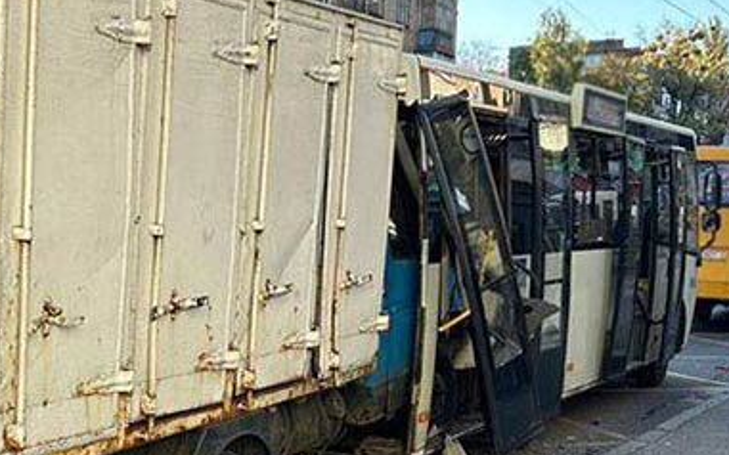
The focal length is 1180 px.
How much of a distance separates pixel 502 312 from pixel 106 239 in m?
3.49

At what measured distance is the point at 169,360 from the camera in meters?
4.55

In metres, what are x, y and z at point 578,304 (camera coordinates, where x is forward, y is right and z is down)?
(9.27, 1.65, 0.60)

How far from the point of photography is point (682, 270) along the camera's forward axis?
11606mm

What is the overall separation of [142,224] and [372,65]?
1994mm

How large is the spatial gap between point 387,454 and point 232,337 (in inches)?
89.1

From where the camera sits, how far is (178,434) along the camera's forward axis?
481 centimetres

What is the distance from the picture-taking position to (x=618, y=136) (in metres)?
9.76

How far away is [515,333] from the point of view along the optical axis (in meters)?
7.37

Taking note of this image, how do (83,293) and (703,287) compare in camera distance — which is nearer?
(83,293)

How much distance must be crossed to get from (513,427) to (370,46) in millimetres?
2807

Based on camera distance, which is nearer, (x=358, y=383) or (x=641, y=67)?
(x=358, y=383)

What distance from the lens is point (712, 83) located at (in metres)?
47.1

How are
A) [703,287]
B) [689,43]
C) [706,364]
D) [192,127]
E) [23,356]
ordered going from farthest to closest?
[689,43]
[703,287]
[706,364]
[192,127]
[23,356]

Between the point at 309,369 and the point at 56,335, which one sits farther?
the point at 309,369

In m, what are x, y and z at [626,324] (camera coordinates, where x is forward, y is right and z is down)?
(10.28, 2.23, 0.83)

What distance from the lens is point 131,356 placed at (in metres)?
4.35

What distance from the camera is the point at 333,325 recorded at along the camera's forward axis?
573 centimetres

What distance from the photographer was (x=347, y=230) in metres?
5.80

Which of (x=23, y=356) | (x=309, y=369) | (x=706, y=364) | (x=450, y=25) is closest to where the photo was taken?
(x=23, y=356)

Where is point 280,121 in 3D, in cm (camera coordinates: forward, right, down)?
(521, -37, -46)

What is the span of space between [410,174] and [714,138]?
129 feet

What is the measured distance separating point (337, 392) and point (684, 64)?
44.1m
